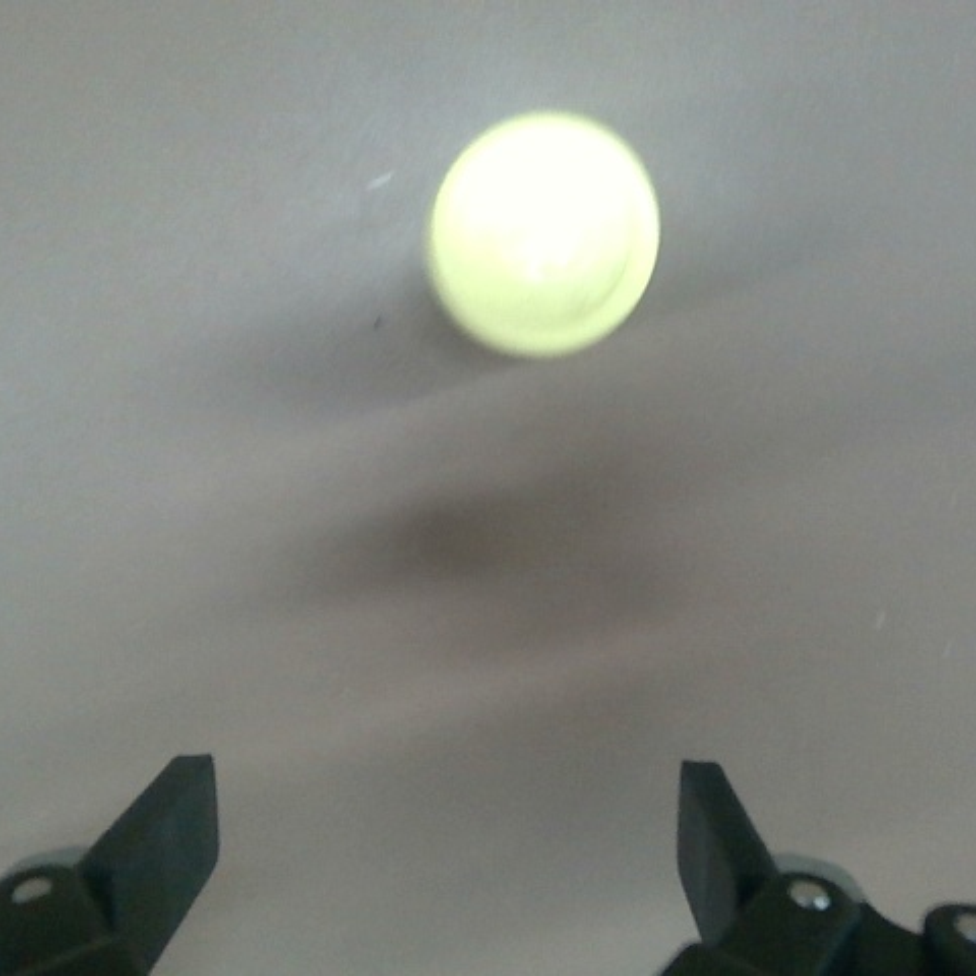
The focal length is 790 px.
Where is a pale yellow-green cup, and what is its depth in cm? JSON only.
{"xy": [545, 218], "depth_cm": 18.9}
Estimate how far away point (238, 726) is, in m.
0.324
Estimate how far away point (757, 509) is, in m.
0.300
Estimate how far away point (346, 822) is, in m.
0.337
